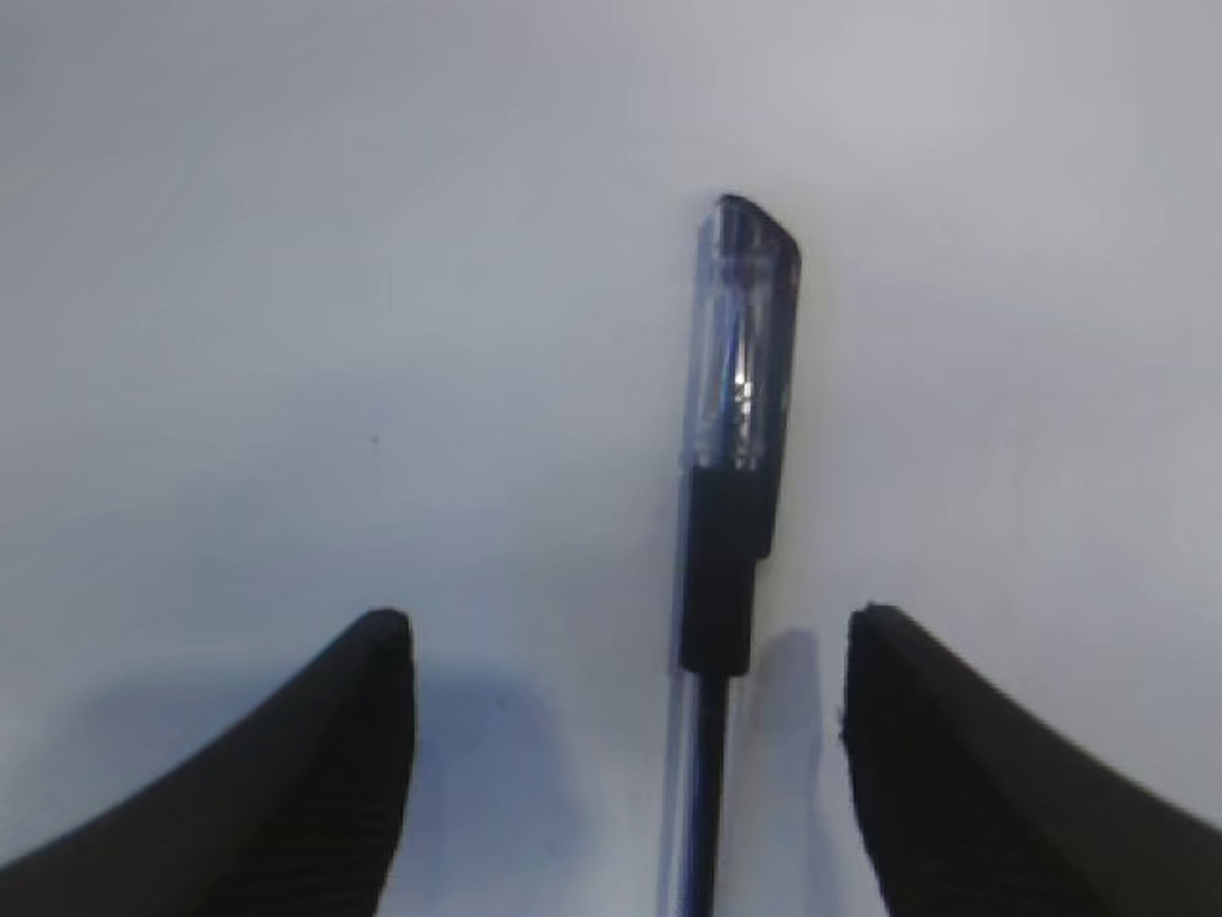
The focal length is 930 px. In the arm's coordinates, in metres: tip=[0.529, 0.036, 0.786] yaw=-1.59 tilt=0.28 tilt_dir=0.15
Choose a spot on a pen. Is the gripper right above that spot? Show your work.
Pen: pixel (724, 574)
Going straight down, the gripper lands at: (635, 628)
Gap right in the image ≈ 0.013 m
Gap up in the image ≈ 0.009 m
Image right, in the arm's axes = (cos(yaw), sin(yaw)) = (cos(-1.59), sin(-1.59)) = (-0.019, -1.000)
Image up, in the arm's axes = (-sin(yaw), cos(yaw)) = (1.000, -0.019)
Move = gap right · image right + gap up · image up = 0.013 · (-0.019, -1.000) + 0.009 · (1.000, -0.019) = (0.009, -0.013) m
Target = tip + move = (0.529, 0.036) + (0.009, -0.013) = (0.538, 0.023) m
Distance to move = √(0.009² + (-0.013)²) = 0.016 m
Lined up (within 0.02 m)? 0.016 < 0.02, so yes
